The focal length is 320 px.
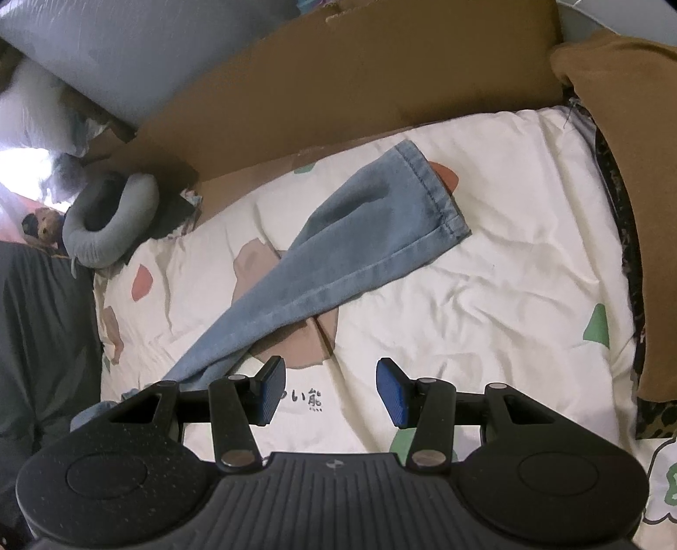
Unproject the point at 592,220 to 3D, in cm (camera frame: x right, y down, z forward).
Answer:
(24.2, -5.7, 24.3)

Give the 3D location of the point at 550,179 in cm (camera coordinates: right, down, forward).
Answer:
(21.6, -10.1, 27.6)

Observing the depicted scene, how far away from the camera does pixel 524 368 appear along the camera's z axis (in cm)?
24.6

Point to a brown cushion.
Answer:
(641,175)

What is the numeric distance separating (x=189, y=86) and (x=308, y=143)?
0.751ft

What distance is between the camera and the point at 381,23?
0.857 ft

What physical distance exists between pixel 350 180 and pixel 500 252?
0.582ft

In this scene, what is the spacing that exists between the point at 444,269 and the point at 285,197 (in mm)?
276

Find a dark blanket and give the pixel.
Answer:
(39,341)

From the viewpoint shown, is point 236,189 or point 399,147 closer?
point 399,147

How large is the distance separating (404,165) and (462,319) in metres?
0.161

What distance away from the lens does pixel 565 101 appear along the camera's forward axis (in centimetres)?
28.8

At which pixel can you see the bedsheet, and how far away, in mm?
[493,306], 284 mm

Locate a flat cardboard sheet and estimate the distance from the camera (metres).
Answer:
[349,75], 0.366 metres

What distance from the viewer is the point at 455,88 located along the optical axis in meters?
0.337

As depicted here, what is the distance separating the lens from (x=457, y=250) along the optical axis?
1.051 ft

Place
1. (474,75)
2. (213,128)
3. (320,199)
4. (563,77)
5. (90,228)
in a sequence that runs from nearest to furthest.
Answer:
1. (563,77)
2. (474,75)
3. (320,199)
4. (213,128)
5. (90,228)

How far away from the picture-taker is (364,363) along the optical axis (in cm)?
33.3

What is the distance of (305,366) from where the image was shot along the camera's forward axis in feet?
1.210

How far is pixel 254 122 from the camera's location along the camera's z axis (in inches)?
19.63

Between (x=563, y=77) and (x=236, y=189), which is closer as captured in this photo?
(x=563, y=77)

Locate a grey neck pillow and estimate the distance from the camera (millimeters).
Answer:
[109, 219], 627 millimeters
